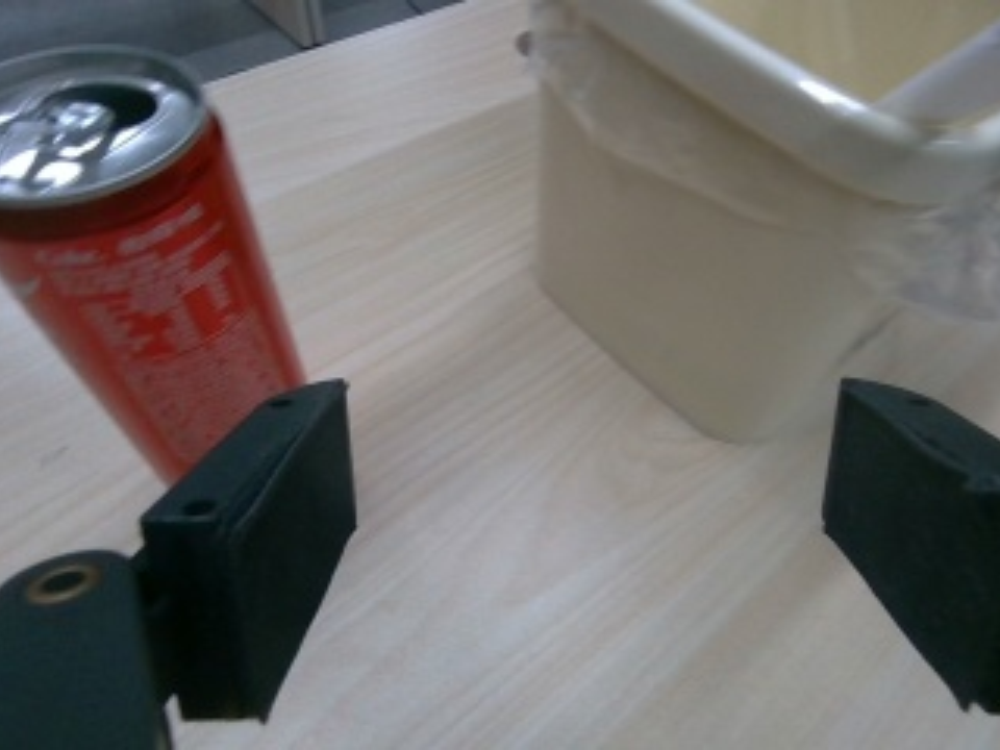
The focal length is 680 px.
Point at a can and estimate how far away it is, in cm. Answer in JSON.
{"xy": [73, 157], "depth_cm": 13.4}
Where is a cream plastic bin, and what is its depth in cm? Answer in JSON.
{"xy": [748, 204], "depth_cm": 19.4}
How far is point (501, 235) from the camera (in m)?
0.343
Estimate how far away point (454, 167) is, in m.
0.373
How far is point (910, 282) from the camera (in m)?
0.193
